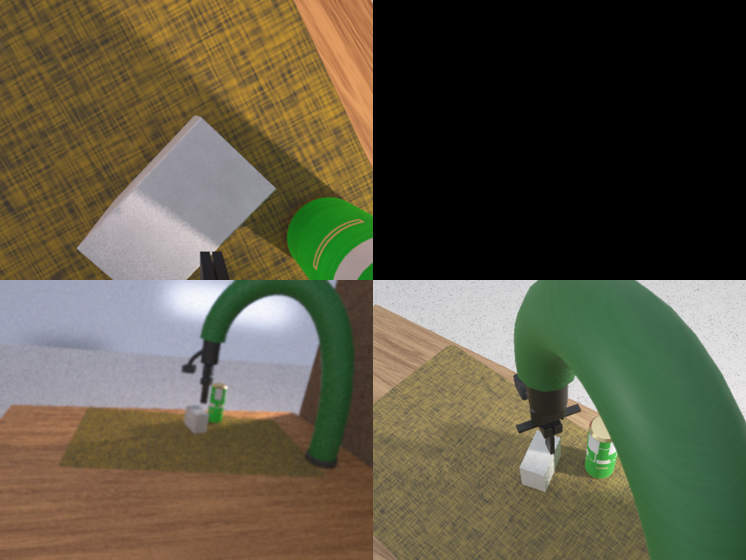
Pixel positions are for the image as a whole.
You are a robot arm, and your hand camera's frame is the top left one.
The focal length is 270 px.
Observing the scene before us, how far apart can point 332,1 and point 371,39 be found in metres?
0.035

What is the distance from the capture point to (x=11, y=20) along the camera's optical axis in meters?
0.169

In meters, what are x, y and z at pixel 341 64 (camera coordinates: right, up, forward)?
(0.100, 0.049, 0.175)

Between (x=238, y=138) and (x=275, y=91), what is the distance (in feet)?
0.125

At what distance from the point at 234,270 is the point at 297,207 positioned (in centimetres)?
6.1

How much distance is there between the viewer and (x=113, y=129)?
176 millimetres

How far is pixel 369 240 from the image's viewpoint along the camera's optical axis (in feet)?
0.403

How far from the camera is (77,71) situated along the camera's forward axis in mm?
172

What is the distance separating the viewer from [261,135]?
17.8 cm

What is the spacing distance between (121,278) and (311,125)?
14.4 cm

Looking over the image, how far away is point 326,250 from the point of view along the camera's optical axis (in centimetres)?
13.6

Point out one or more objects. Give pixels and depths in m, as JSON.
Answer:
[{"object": "box", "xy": [176, 208], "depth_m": 0.116}]

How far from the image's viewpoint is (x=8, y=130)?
0.576 ft

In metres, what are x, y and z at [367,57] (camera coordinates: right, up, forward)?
(0.117, 0.053, 0.174)

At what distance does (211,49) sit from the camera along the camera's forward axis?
0.172 metres
